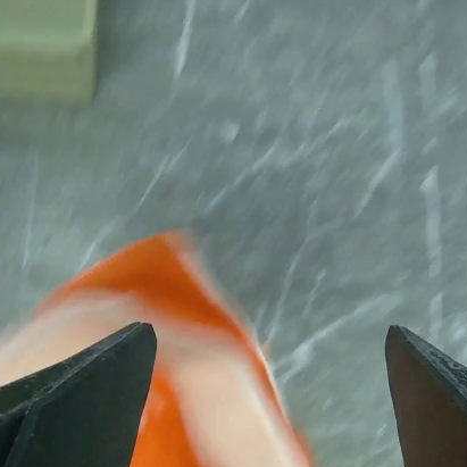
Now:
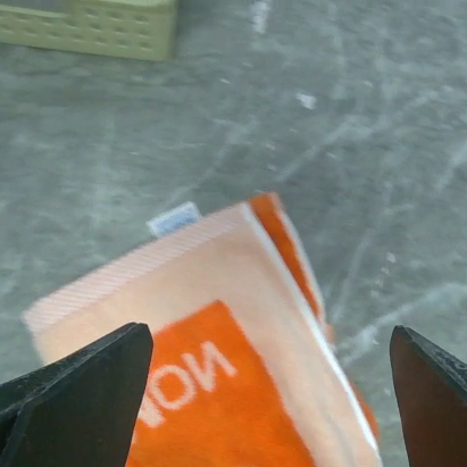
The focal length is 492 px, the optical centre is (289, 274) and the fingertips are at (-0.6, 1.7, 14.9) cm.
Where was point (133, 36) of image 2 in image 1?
[55, 81]
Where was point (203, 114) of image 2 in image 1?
[130, 150]
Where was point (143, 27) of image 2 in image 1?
[64, 72]
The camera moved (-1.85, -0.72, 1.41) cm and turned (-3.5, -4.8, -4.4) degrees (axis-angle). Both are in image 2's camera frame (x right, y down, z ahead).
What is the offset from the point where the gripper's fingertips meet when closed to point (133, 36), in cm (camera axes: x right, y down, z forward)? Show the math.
Match in image 1: (55, 81)
Lens distortion: too large to triangulate
Depth ≈ 32.3 cm
Right of the camera ≈ -10.3 cm
Down from the camera ≈ -15.8 cm
From the fingertips = (right, down, depth) - fingertips = (-10.3, -15.8, 32.3) - (-0.6, 1.7, 14.9) = (-9.7, -17.5, 17.4) cm
Is that point where the fingertips would close? no
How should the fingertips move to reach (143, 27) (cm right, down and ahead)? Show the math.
Match in image 1: (64, 72)
Lens distortion: too large to triangulate
Depth ≈ 31.3 cm
Right of the camera ≈ -9.4 cm
Down from the camera ≈ -15.9 cm
From the fingertips = (right, down, depth) - fingertips = (-9.4, -15.9, 31.3) - (-0.6, 1.7, 14.9) = (-8.8, -17.6, 16.4) cm
Is that point where the fingertips would close? no
